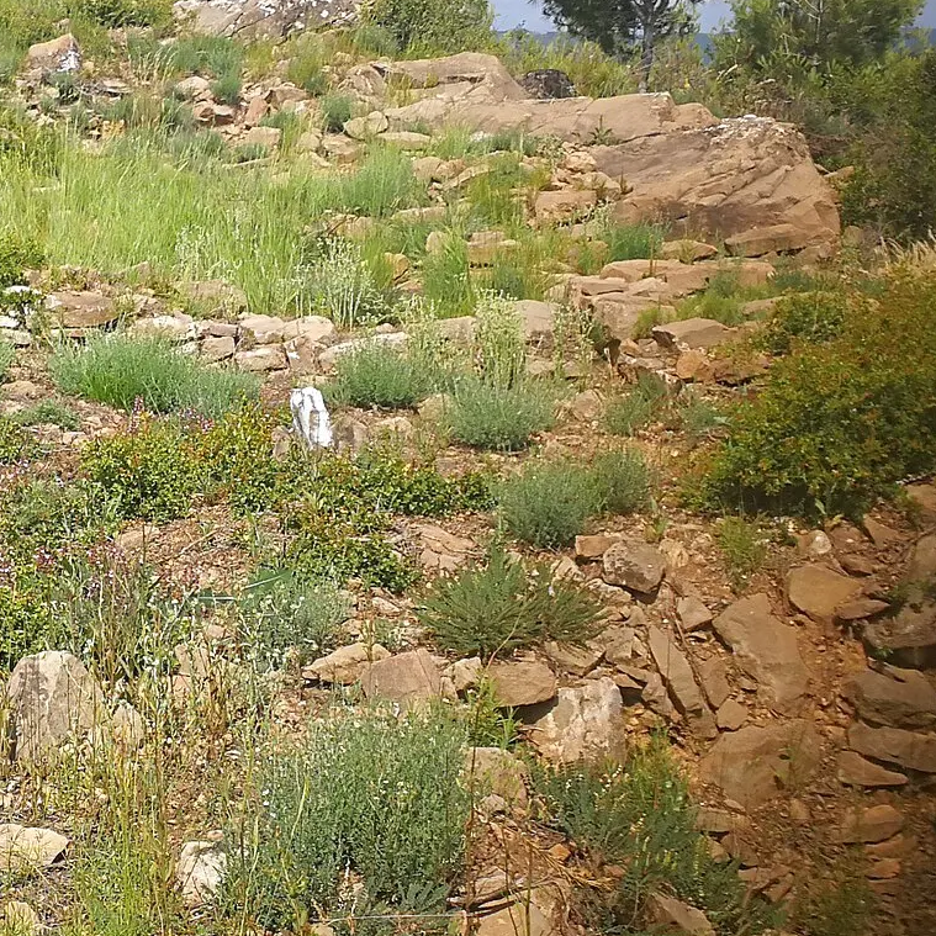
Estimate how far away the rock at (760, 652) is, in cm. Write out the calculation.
Edges: (729, 604), (803, 696)
Physical size ≈ 37.6 cm
Size in the image = √((803 - 729)² + (696 - 604)²) = 118 px
Focal length ≈ 1450 px
Distance from the camera = focal length · physical size / size in the image = 1450 · 37.6 / 118 = 462.0 cm
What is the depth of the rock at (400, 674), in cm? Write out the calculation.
Edges: (359, 692), (446, 670)
Physical size ≈ 29.6 cm
Size in the image = √((446 - 359)² + (692 - 670)²) = 90 px
Distance from the camera = focal length · physical size / size in the image = 1450 · 29.6 / 90 = 476.9 cm
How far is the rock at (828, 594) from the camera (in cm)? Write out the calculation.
Edges: (784, 592), (863, 592)
Physical size ≈ 25.6 cm
Size in the image = 863 - 784 = 79 px
Distance from the camera = focal length · physical size / size in the image = 1450 · 25.6 / 79 = 469.9 cm
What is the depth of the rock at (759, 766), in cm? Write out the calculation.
Edges: (699, 762), (821, 762)
Physical size ≈ 36.3 cm
Size in the image = 821 - 699 = 122 px
Distance from the camera = focal length · physical size / size in the image = 1450 · 36.3 / 122 = 431.4 cm
